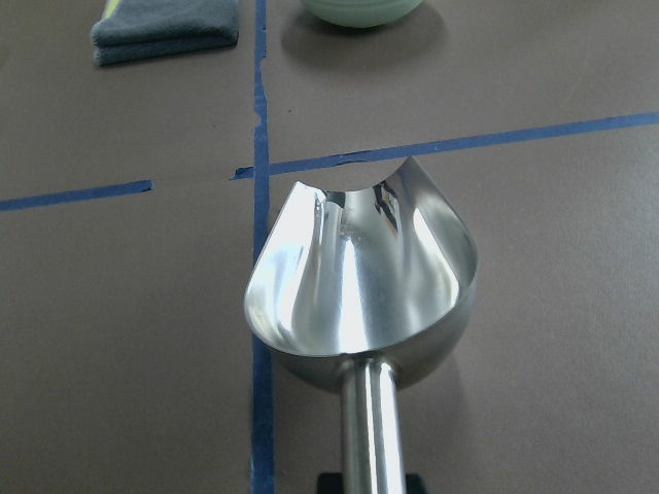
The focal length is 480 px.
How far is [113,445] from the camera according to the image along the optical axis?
0.214 m

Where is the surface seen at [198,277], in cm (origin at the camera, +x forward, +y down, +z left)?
(26.5, 1.8, 7.4)

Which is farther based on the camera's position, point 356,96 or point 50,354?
point 356,96

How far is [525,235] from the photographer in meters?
0.262

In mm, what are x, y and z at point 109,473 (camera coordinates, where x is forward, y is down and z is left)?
(206, 99, 96)

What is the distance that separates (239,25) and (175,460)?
0.364 meters

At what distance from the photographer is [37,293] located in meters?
0.268

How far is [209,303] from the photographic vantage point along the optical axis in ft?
0.833

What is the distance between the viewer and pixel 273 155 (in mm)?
318

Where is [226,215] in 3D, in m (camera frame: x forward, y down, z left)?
(0.290, -0.018, 0.064)

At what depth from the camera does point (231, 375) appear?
0.229 metres

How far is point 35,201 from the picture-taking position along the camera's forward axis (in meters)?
0.313

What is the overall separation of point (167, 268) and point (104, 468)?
0.106 meters

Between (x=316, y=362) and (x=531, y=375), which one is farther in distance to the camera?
(x=531, y=375)

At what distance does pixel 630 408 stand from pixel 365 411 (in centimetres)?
14.1

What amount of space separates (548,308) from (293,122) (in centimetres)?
20.5

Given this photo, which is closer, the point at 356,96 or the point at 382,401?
the point at 382,401

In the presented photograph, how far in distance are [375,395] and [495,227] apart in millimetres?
163

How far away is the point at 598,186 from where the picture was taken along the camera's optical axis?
278 mm

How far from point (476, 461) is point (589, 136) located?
21.9cm

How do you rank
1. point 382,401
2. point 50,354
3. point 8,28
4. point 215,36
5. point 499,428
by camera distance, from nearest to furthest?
point 382,401 → point 499,428 → point 50,354 → point 215,36 → point 8,28

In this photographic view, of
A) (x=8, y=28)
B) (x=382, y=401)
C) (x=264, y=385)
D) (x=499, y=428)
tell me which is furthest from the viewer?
(x=8, y=28)

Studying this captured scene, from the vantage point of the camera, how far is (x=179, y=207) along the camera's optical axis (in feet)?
0.978
